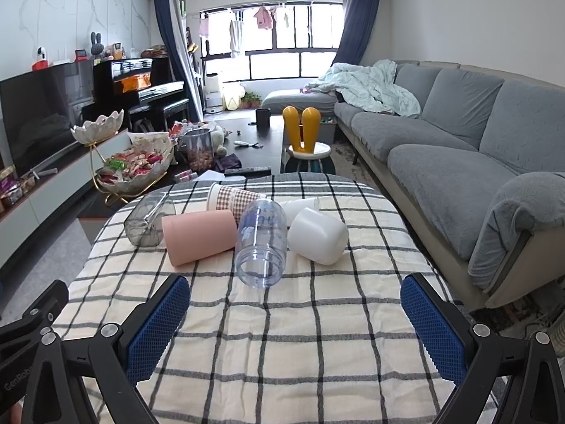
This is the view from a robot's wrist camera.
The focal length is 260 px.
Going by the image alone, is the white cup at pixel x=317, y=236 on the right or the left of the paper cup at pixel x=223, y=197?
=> Right
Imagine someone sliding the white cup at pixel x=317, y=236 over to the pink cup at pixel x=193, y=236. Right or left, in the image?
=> Left
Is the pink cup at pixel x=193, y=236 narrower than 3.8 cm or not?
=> No
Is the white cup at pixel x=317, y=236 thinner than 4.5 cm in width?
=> No
